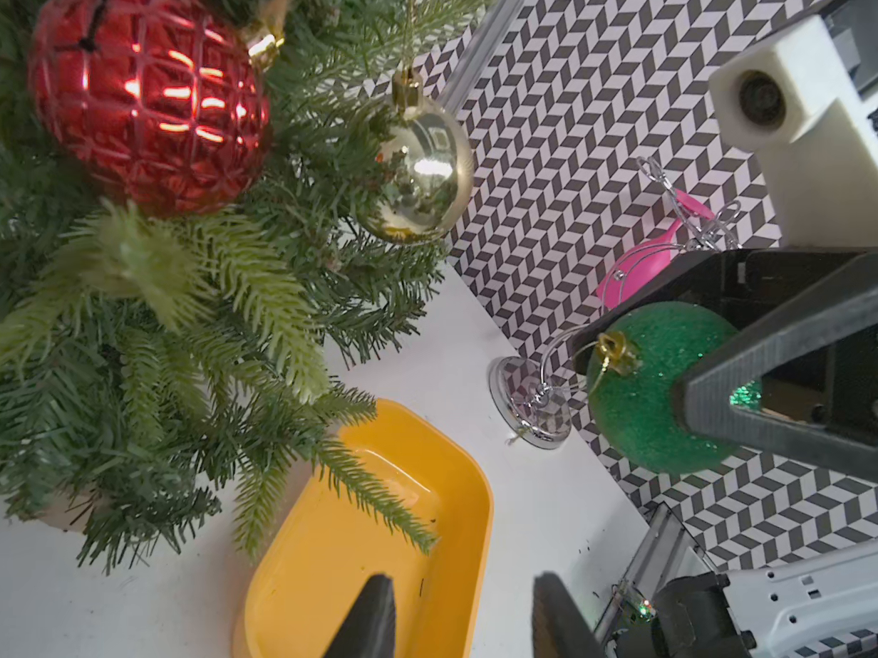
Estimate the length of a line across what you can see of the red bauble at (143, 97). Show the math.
Physical size ≈ 4.7 cm
Endpoints: (80, 160), (222, 20)
Size in the image = √((222 − 80)² + (160 − 20)²) = 199 px
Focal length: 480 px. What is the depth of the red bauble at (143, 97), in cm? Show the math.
Distance = focal length × physical size / size in the image = 480 × 4.7 / 199 = 11.3 cm
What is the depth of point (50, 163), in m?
0.135
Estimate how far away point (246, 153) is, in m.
0.131
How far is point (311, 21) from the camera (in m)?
0.152
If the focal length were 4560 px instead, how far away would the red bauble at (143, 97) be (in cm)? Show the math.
Distance = focal length × physical size / size in the image = 4560 × 4.7 / 199 = 107.7 cm
